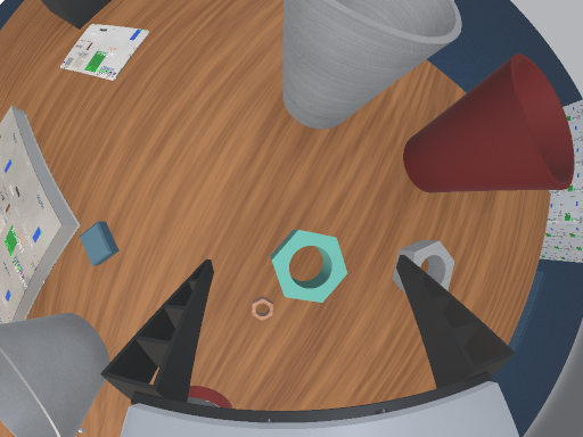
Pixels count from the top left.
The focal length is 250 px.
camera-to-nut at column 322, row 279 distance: 14.6 cm.
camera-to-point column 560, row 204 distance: 62.7 cm.
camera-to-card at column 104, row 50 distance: 14.0 cm.
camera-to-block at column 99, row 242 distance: 12.8 cm.
